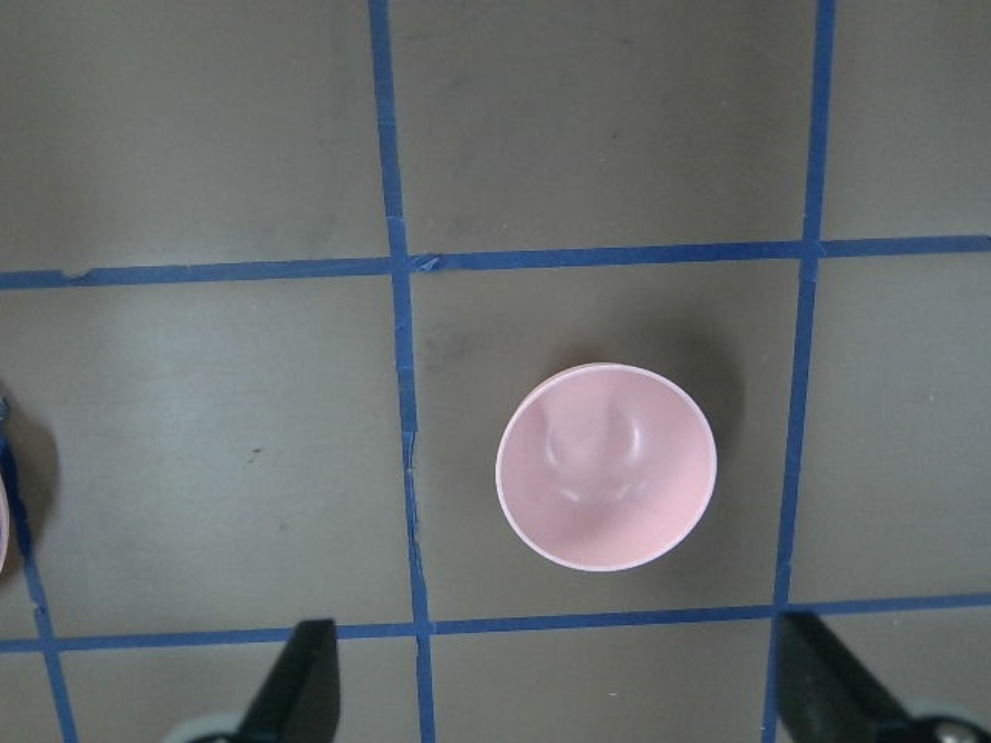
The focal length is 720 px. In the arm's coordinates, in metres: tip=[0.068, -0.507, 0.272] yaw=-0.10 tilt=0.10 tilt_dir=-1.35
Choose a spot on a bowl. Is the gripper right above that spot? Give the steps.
Bowl: at (607, 466)
Where the gripper would land: (507, 380)
Gap right in the image ≈ 0.060 m
Gap up in the image ≈ -0.055 m
Image right, in the arm's axes = (cos(yaw), sin(yaw)) = (cos(-0.10), sin(-0.10)) = (0.995, -0.100)
Image up, in the arm's axes = (-sin(yaw), cos(yaw)) = (0.100, 0.995)
Move = gap right × image right + gap up × image up = 0.060 × (0.995, -0.100) + (-0.055) × (0.100, 0.995) = (0.054, -0.061) m
Goal = tip + move = (0.068, -0.507) + (0.054, -0.061) = (0.122, -0.568) m
Length of the move = √(0.054² + (-0.061)²) = 0.081 m
Lined up (within 0.02 m)? 0.081 ≥ 0.02, so no
